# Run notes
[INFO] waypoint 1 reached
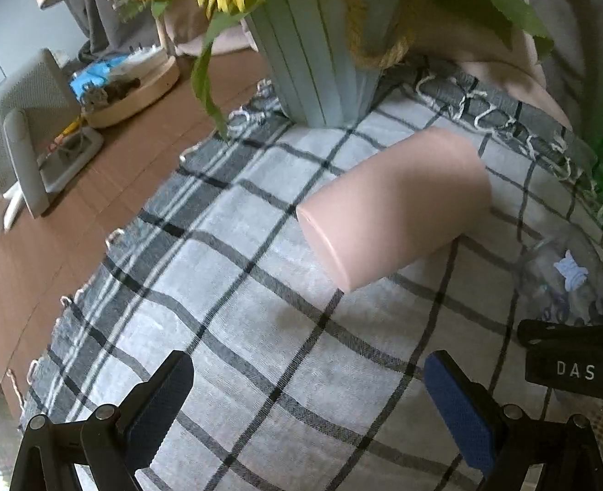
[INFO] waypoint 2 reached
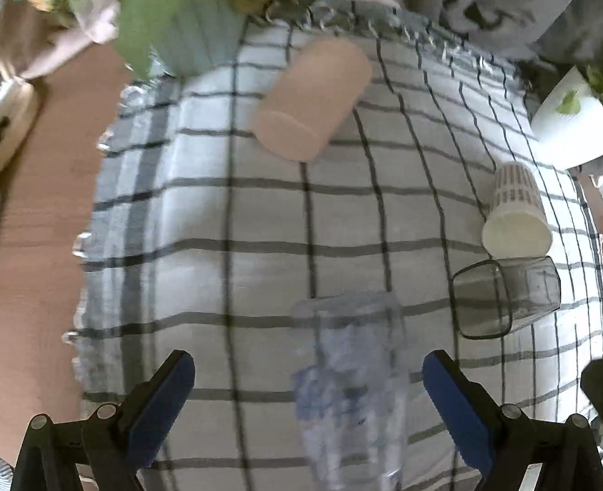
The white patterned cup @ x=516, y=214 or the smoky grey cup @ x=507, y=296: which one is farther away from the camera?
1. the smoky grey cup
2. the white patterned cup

2.

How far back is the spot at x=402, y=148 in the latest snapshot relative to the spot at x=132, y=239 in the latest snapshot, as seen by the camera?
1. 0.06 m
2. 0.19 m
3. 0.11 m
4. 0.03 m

1.

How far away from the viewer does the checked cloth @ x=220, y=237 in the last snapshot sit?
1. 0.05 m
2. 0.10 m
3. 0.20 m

3.

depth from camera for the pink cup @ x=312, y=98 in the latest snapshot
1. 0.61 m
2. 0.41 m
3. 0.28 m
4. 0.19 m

4.

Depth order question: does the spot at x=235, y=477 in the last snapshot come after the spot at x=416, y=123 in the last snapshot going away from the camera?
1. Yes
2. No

2.

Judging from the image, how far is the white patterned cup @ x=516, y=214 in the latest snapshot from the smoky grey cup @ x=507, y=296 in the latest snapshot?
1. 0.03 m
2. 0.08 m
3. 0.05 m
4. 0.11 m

2.

